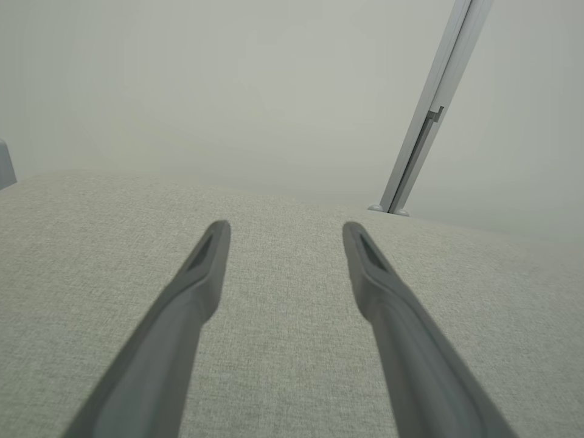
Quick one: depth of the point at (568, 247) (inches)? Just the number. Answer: 18.3
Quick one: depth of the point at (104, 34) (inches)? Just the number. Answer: 23.8
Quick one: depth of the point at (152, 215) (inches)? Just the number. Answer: 13.5
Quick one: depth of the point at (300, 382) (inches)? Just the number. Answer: 8.0
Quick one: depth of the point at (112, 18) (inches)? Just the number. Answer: 23.2
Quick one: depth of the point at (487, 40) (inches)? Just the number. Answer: 22.6
